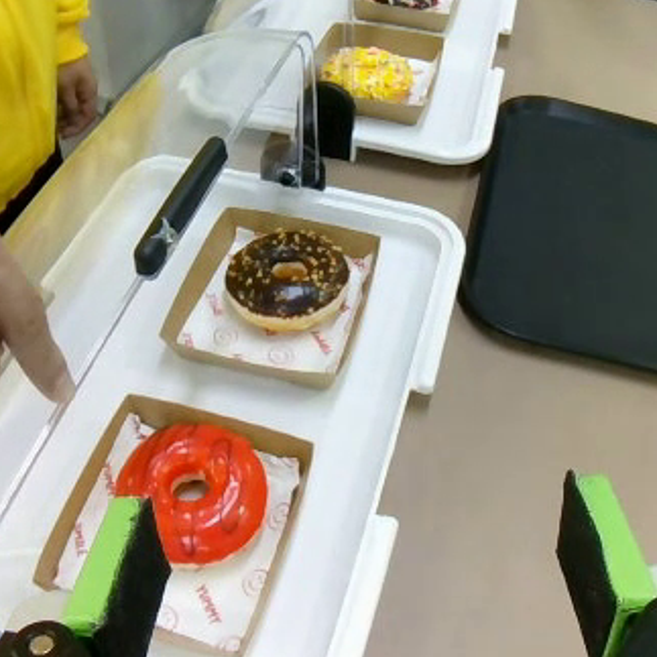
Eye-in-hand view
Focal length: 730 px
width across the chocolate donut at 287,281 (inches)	3.7
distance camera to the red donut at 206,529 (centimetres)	40.6
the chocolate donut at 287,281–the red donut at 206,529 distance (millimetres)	205
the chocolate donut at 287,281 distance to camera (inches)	21.4
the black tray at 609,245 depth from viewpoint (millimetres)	621
